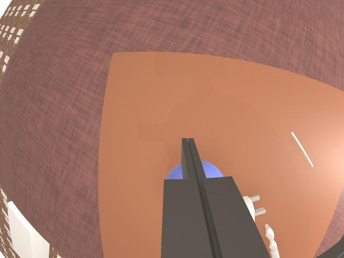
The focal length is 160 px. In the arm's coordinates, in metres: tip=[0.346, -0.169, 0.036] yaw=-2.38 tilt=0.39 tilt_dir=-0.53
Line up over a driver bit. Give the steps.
Driver bit: pixel (301, 148)
Where the gripper would land: (187, 143)
Error right in the image ≈ 0.163 m
Error up in the image ≈ -0.013 m
Image right, in the arm's axes = (cos(yaw), sin(yaw)) = (cos(-2.38), sin(-2.38)) = (-0.724, -0.690)
Image up, in the arm's axes = (-sin(yaw), cos(yaw)) = (0.690, -0.724)
Move = error right × image right + error up × image up = 0.163 × (-0.724, -0.690) + (-0.013) × (0.690, -0.724) = (-0.127, -0.103) m
Goal = tip + move = (0.346, -0.169) + (-0.127, -0.103) = (0.219, -0.272) m
Length of the move = √((-0.127)² + (-0.103)²) = 0.164 m
Lined up already (within 0.02 m)? 0.164 ≥ 0.02, so no
